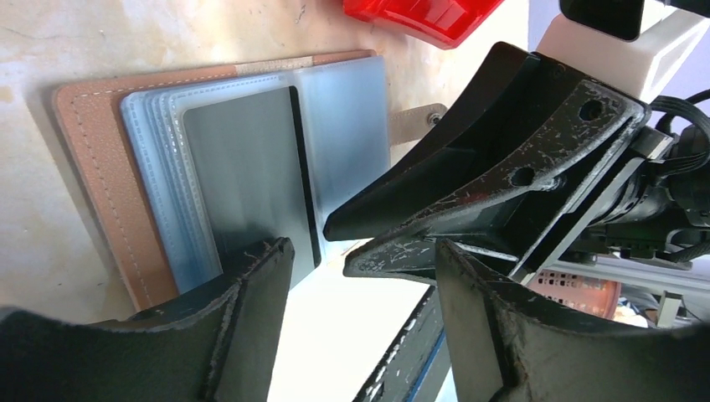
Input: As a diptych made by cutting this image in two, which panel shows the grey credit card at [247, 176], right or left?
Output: left
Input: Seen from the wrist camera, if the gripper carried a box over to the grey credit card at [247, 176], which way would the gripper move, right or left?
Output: left
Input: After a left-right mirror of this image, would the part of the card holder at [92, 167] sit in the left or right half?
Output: right
